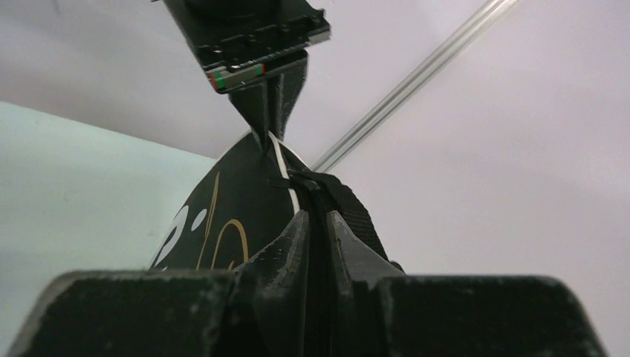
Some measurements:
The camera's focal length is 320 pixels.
What distance separates the point at (570, 88) from the point at (274, 33)?
1) 49.3 inches
2) 24.6 inches
2) 24.6 inches
What distance separates the point at (126, 181) from the point at (382, 172)?
1) 20.9 inches
2) 2.8 inches
3) 5.5 inches
4) 10.7 inches
1) 20.9 inches
What distance separates the point at (582, 242) from the point at (98, 230)?
1) 13.3 inches
2) 27.7 inches
2) 27.7 inches
What's the distance to the point at (319, 181) from the camera position?
1) 19.2 inches
2) 6.8 inches
3) 11.5 inches
2) 6.8 inches
The point at (582, 242) closer than the point at (382, 172)?
1) Yes
2) No
1) Yes
Say how much deeper the point at (570, 88) sits than the point at (98, 230).
1) 5.2 inches
2) 9.3 inches
3) 2.9 inches
2) 9.3 inches
